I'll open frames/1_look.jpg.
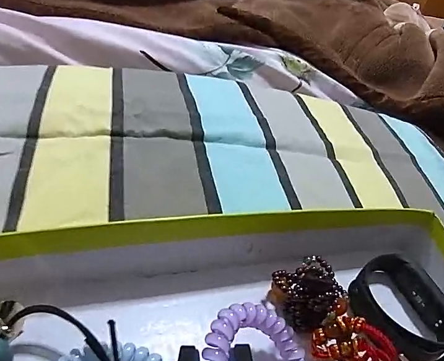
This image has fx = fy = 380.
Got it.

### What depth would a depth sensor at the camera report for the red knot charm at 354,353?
138 mm

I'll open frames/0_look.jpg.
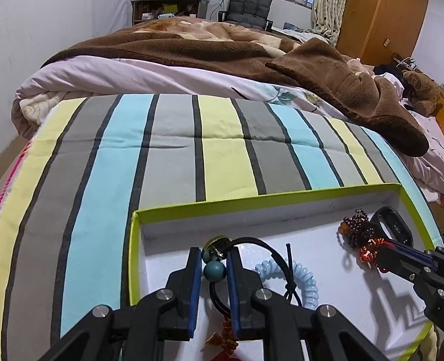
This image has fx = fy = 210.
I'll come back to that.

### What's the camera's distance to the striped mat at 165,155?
188 mm

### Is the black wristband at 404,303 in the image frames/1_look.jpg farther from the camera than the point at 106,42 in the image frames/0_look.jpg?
nope

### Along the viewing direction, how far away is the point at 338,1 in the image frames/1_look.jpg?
627 mm

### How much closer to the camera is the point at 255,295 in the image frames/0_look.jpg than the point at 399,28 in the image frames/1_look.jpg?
516 mm

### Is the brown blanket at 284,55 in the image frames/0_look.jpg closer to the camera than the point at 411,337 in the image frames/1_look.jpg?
nope

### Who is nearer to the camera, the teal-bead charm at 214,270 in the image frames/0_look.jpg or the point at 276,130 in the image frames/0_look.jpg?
the teal-bead charm at 214,270 in the image frames/0_look.jpg

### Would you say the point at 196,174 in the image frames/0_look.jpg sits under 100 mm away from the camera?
nope

